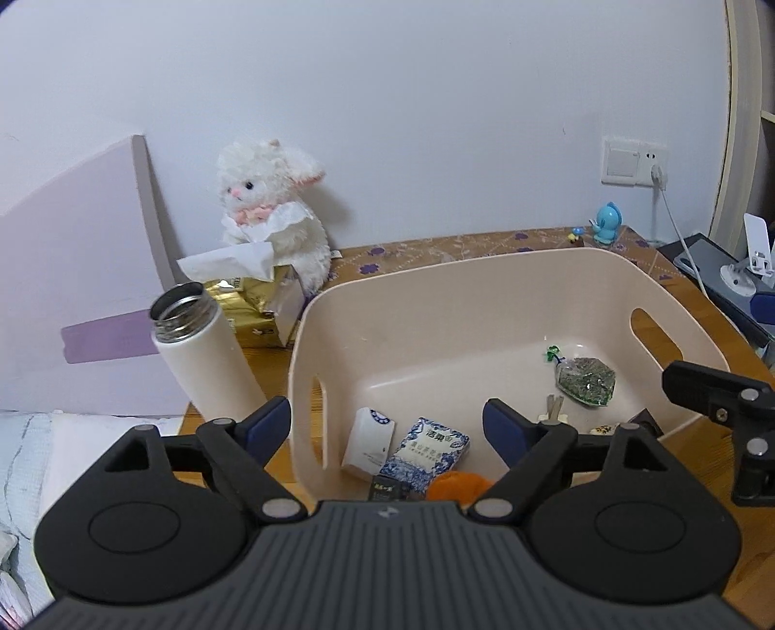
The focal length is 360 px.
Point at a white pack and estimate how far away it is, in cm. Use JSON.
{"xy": [368, 444], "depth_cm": 28.5}
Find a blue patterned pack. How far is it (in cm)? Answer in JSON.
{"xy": [426, 453], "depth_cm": 26.8}
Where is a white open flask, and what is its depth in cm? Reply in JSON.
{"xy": [204, 358], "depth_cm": 25.1}
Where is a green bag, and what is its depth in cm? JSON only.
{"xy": [586, 381], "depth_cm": 29.9}
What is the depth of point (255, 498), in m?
0.062
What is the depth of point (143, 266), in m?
0.500
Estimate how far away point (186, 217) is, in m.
0.552
